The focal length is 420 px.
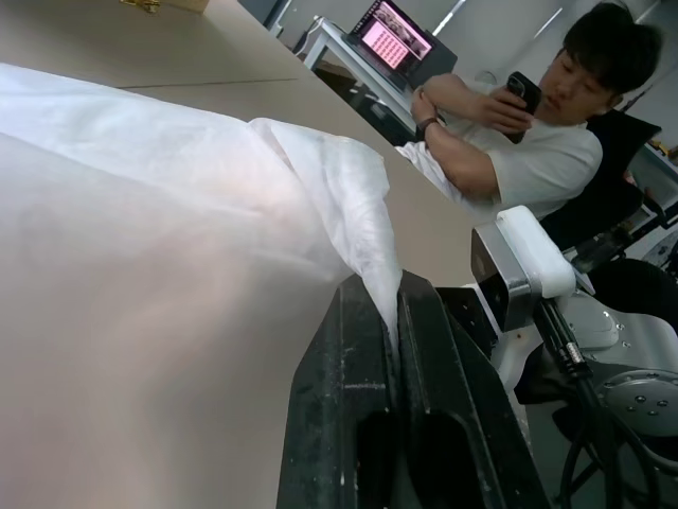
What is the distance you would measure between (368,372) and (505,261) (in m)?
0.11

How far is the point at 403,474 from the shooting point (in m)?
0.06

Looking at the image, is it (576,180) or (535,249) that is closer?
(535,249)

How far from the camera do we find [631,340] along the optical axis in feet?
0.81

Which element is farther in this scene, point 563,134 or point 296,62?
point 563,134

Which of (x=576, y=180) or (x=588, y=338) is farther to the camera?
(x=576, y=180)

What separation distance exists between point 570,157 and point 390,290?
39.68 inches

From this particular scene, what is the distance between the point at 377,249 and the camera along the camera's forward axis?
0.267 ft

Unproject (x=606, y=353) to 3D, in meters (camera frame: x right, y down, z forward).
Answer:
(0.158, 0.058, 0.245)

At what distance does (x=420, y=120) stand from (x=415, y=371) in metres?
0.99

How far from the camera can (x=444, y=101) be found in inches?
37.06

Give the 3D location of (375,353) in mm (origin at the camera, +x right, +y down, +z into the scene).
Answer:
(5, 15, 64)

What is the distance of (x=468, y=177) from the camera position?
3.047ft

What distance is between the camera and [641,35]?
2.779 feet

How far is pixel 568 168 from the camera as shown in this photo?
921 mm

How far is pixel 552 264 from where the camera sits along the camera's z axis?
0.15 meters

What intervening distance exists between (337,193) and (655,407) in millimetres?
250

